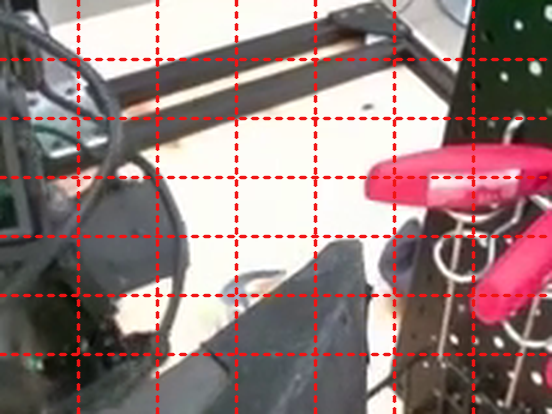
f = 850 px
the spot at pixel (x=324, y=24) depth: 0.805m.
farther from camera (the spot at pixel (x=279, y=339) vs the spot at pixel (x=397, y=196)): The spot at pixel (x=397, y=196).
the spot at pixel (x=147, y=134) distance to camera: 0.707m.
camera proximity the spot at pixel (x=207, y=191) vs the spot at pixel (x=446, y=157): The spot at pixel (x=446, y=157).
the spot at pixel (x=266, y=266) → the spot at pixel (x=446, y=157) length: 0.317m.
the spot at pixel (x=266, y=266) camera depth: 0.622m.
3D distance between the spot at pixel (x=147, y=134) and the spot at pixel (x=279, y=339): 0.642m.
